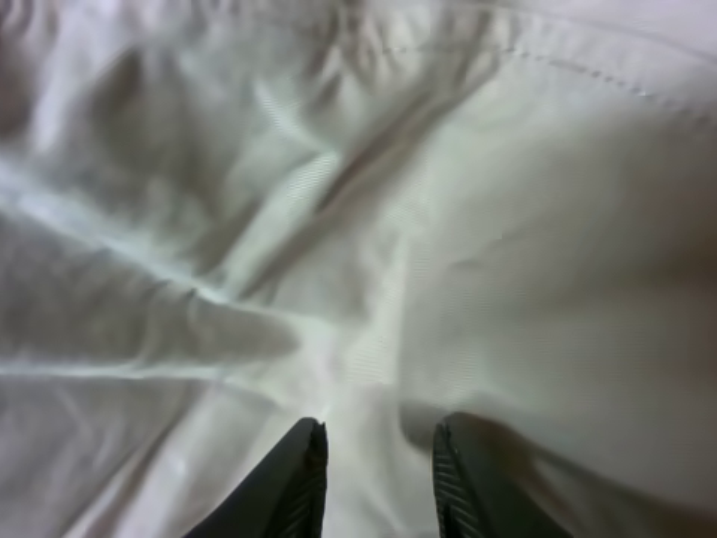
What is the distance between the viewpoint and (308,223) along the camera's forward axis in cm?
12.6

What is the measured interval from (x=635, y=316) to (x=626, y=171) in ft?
0.089

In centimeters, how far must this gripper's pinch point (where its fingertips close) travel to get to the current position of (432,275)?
3.7

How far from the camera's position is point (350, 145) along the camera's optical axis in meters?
0.122

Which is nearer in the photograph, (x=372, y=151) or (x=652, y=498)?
(x=652, y=498)

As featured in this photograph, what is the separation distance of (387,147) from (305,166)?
2.3cm

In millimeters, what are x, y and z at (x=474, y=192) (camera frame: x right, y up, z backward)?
(25, 17, -105)

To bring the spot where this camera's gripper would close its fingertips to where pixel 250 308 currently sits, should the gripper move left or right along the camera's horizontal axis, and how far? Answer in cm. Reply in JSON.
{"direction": "left", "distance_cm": 3.3}

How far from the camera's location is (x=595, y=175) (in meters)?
0.091

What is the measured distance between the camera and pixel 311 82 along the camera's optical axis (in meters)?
0.126

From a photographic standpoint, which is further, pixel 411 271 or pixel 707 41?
pixel 411 271

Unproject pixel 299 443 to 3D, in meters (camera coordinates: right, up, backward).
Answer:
(-0.010, -0.029, -0.081)

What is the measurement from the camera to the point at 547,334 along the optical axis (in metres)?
0.095

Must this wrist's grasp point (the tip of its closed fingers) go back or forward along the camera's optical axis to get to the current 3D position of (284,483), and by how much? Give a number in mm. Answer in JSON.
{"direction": "back", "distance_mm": 29}

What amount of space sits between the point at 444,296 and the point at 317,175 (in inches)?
1.84

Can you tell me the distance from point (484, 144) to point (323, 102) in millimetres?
44

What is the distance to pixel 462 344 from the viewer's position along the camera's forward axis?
10.3cm

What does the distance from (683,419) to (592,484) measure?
2.1 centimetres

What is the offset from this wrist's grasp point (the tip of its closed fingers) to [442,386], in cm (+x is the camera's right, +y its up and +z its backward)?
(1.5, 0.9, -0.9)

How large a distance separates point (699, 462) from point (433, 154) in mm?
79

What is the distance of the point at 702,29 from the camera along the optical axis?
84mm

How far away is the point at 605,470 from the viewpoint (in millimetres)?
88

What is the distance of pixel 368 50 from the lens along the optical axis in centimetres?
11.9

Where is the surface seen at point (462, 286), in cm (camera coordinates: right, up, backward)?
(2.2, -0.4, -10.3)

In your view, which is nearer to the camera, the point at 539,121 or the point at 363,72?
the point at 539,121
